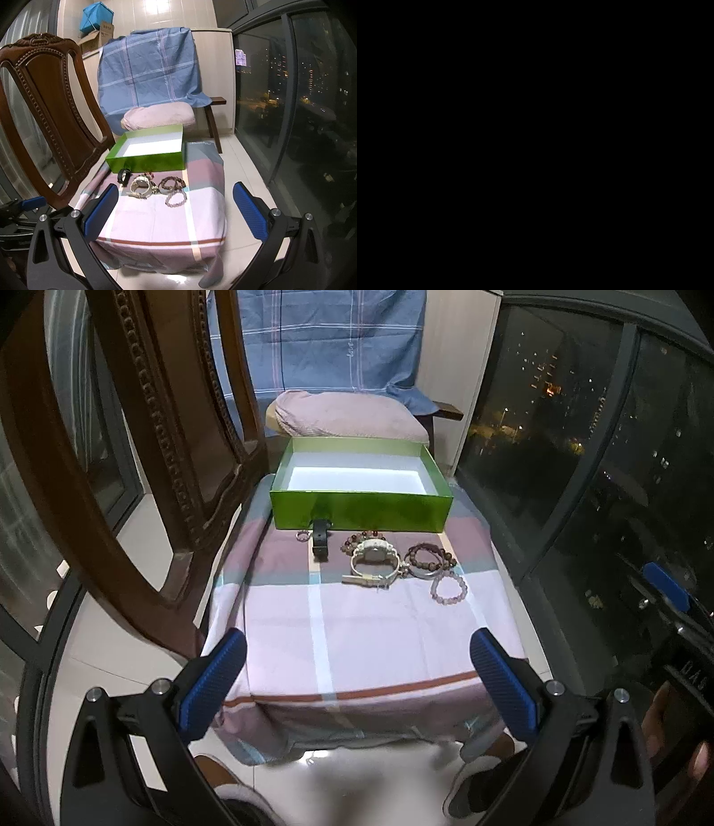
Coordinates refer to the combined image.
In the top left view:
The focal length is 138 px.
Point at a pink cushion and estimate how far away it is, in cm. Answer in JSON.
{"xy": [158, 117], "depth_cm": 67.9}
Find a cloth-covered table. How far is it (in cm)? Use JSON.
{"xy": [156, 219], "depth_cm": 30.0}
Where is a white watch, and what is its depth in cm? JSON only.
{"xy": [140, 186], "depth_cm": 39.8}
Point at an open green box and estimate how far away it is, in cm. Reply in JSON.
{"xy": [147, 160], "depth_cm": 42.8}
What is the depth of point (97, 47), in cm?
99.0
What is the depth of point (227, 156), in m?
1.14
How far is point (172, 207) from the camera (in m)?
0.32
